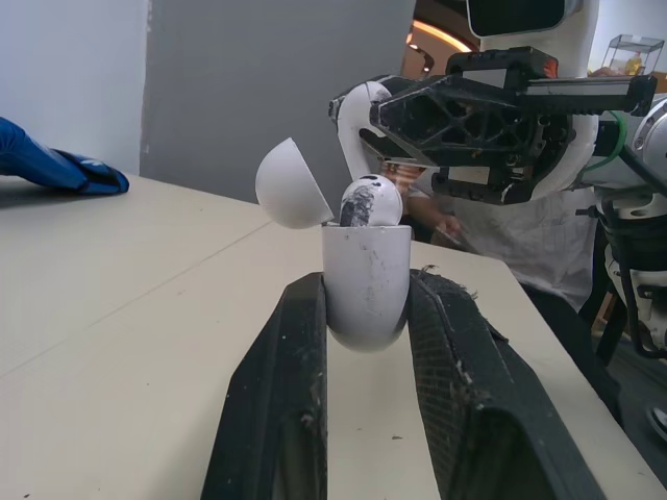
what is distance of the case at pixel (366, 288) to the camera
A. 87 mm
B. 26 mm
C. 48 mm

A. 87 mm

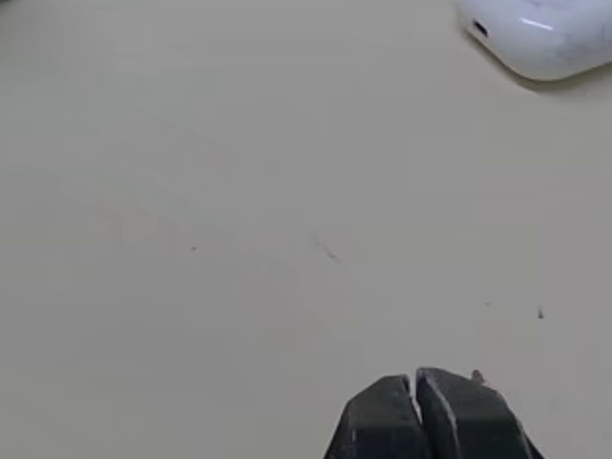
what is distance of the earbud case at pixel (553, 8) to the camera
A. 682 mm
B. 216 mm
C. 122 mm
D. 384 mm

B. 216 mm

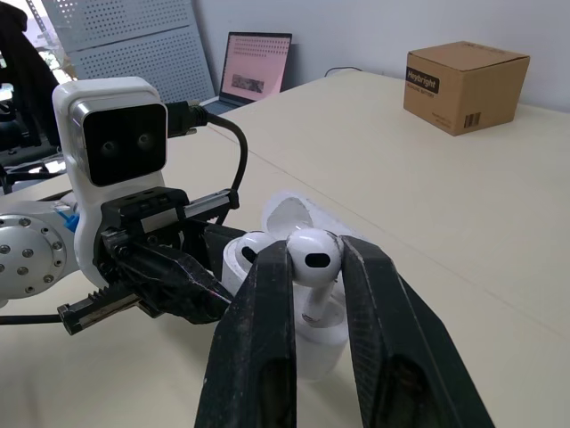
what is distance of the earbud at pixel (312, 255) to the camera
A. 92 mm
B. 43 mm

A. 92 mm

